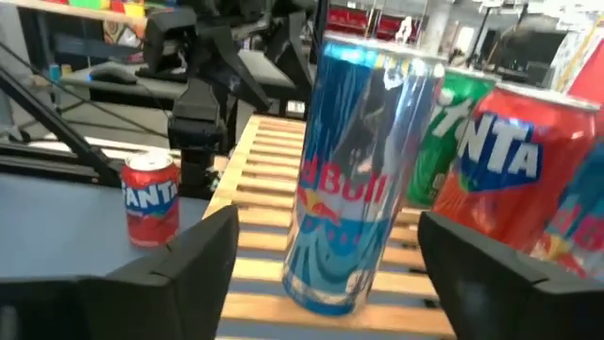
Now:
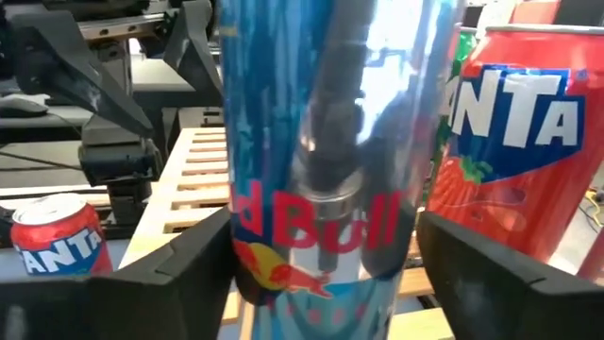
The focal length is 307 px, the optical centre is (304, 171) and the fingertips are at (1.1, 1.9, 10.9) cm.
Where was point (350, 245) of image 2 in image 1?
[356, 197]
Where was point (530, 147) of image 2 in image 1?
[504, 174]
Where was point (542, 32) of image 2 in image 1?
[526, 97]
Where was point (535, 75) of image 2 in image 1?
[513, 125]
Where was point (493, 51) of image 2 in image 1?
[494, 103]
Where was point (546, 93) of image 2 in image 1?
[518, 138]
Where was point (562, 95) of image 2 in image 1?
[528, 142]
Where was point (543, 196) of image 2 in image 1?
[513, 210]
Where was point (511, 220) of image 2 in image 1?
[488, 223]
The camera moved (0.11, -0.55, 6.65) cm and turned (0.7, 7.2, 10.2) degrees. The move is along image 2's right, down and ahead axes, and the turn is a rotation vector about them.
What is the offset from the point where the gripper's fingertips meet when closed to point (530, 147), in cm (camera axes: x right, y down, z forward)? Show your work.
Same point in image 1: (504, 174)
Lens distortion: small
Corrected for the turn = (504, 174) rotated by (-0.7, -7.2, -10.2) degrees = (451, 148)
Disparity in x = 451 - 530 = -79 px
Pixels from centre = 451 - 304 = 147 px
Depth = (focal length × move right - pixels from centre × move ahead) / disparity = (307 × 0.11 - 147 × 6.65) / (-79) = (33.77 - 977.55) / (-79) = -943.78 / (-79) = 11.9 cm
Right of the camera = (x - centre x) × depth / focal length = (530 - 304) × 11.9 / 307 = 8.8 cm
Down from the camera = (y - centre y) × depth / focal length = (147 - 171) × 11.9 / 307 = -0.9 cm
From the fingertips = (right, down, depth) - fingertips = (8.8, -0.9, 11.9) - (1.1, 1.9, 10.9) = (7.7, -2.8, 1.0) cm
Is that point where the fingertips would close? no
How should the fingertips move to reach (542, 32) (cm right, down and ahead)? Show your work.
Same point in image 1: (526, 97)
Lens distortion: small
Corrected for the turn = (526, 97) rotated by (-0.7, -7.2, -10.2) degrees = (457, 74)
Disparity in x = 457 - 542 = -85 px
Pixels from centre = 457 - 304 = 153 px
Depth = (focal length × move right - pixels from centre × move ahead) / disparity = (307 × 0.11 - 153 × 6.65) / (-85) = (33.77 - 1017.45) / (-85) = -983.68 / (-85) = 11.6 cm
Right of the camera = (x - centre x) × depth / focal length = (542 - 304) × 11.6 / 307 = 9.0 cm
Down from the camera = (y - centre y) × depth / focal length = (32 - 171) × 11.6 / 307 = -5.3 cm
From the fingertips = (right, down, depth) - fingertips = (9.0, -5.3, 11.6) - (1.1, 1.9, 10.9) = (7.9, -7.2, 0.7) cm
Is that point where the fingertips would close? no
